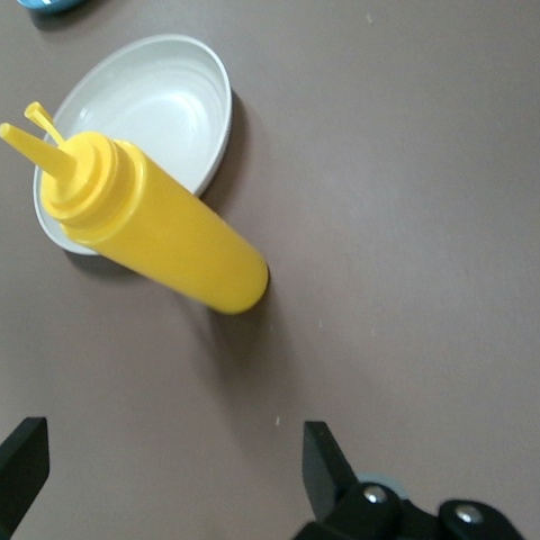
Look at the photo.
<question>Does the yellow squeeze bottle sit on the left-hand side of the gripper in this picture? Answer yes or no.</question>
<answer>Yes.</answer>
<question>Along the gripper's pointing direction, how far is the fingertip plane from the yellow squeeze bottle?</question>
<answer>0.8 centimeters.</answer>
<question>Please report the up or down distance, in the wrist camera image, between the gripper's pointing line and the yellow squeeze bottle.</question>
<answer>8.5 centimeters up.</answer>
